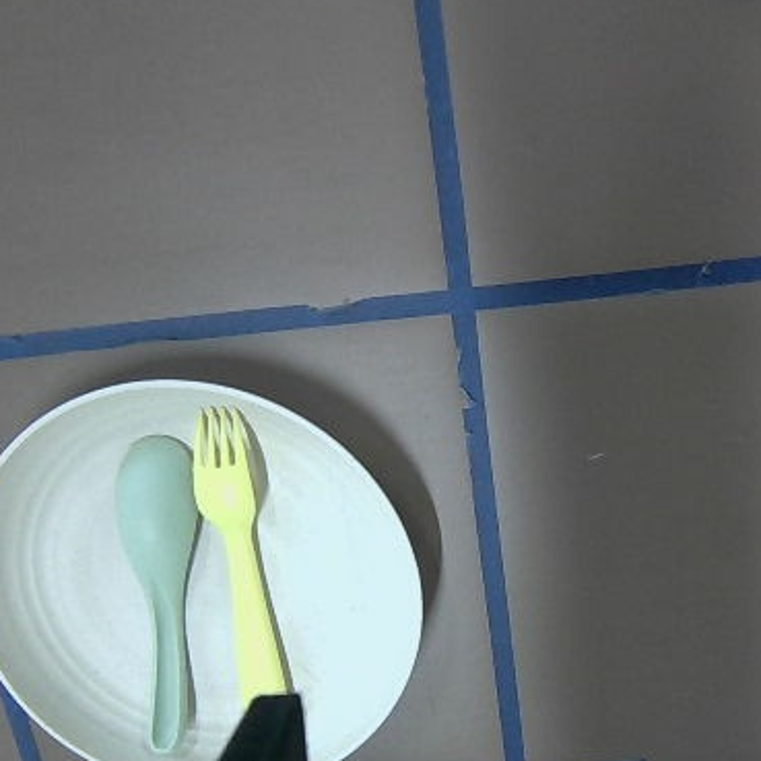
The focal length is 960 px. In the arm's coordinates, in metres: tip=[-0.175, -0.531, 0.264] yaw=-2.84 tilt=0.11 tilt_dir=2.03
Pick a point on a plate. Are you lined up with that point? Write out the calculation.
Plate: pixel (345, 588)
Going straight down, the gripper lands at: (552, 380)
Error right in the image ≈ -0.096 m
Error up in the image ≈ -0.095 m
Image right, in the arm's axes = (cos(yaw), sin(yaw)) = (cos(-2.84), sin(-2.84)) = (-0.955, -0.297)
Image up, in the arm's axes = (-sin(yaw), cos(yaw)) = (0.297, -0.955)
Move = error right × image right + error up × image up = -0.096 × (-0.955, -0.297) + (-0.095) × (0.297, -0.955) = (0.063, 0.119) m
New position = tip + move = (-0.175, -0.531) + (0.063, 0.119) = (-0.112, -0.412) m
Distance to move = √(0.063² + 0.119²) = 0.135 m
Lined up (within 0.02 m)? 0.135 ≥ 0.02, so no
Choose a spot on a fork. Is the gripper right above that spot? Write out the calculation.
Fork: pixel (244, 570)
Going straight down, the gripper lands at: (552, 380)
Error right in the image ≈ -0.137 m
Error up in the image ≈ -0.081 m
Image right, in the arm's axes = (cos(yaw), sin(yaw)) = (cos(-2.84), sin(-2.84)) = (-0.955, -0.297)
Image up, in the arm's axes = (-sin(yaw), cos(yaw)) = (0.297, -0.955)
Move = error right × image right + error up × image up = -0.137 × (-0.955, -0.297) + (-0.081) × (0.297, -0.955) = (0.107, 0.118) m
New position = tip + move = (-0.175, -0.531) + (0.107, 0.118) = (-0.068, -0.413) m
Distance to move = √(0.107² + 0.118²) = 0.159 m
Lined up (within 0.02 m)? 0.159 ≥ 0.02, so no
